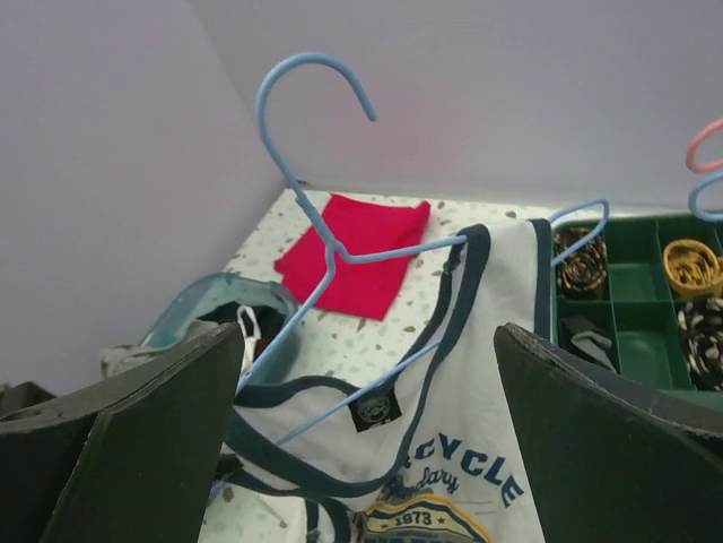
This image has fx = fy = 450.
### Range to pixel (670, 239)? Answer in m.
Somewhere near 0.546 m.

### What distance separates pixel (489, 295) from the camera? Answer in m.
Estimated at 0.293 m.

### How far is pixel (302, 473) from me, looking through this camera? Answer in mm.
Depth: 262 mm.

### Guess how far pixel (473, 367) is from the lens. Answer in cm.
It's roughly 31.2 cm from the lens.

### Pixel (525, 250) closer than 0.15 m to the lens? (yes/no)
no

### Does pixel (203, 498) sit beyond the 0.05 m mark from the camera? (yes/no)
yes

